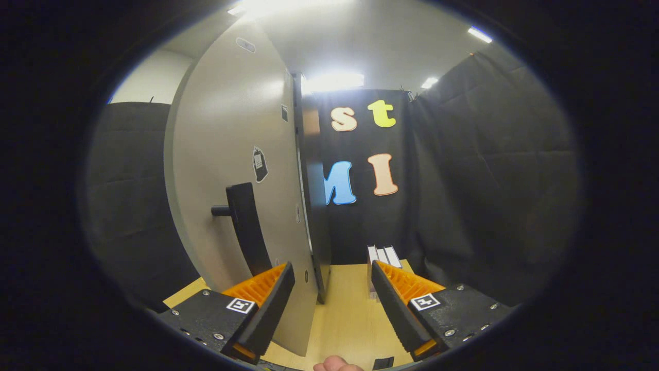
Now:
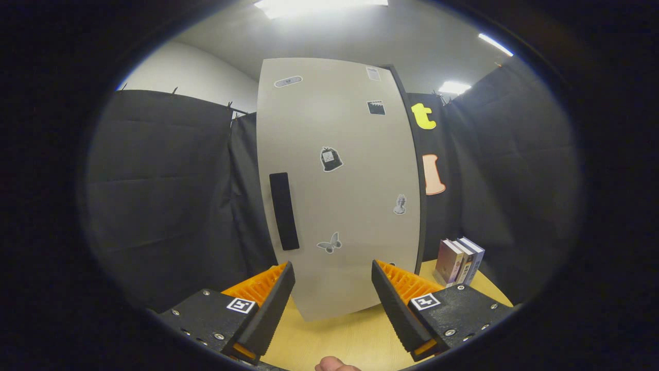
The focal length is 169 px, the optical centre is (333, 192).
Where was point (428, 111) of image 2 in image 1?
[389, 108]
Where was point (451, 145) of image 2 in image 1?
[411, 144]
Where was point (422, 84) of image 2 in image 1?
[403, 80]
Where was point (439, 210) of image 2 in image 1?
[391, 211]
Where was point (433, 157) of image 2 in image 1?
[387, 157]
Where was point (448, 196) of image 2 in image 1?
[402, 197]
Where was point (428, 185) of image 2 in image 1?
[378, 186]
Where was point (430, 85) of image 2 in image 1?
[411, 81]
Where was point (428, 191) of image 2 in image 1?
[378, 192]
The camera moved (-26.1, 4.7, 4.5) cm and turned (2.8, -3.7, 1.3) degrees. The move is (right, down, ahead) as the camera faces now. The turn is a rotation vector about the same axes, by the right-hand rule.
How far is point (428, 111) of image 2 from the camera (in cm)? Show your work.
Same point in image 1: (389, 108)
Lens distortion: too large to triangulate
Depth ≈ 98.5 cm
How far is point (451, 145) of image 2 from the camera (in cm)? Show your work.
Same point in image 1: (411, 144)
Lens distortion: too large to triangulate
Depth ≈ 94.9 cm
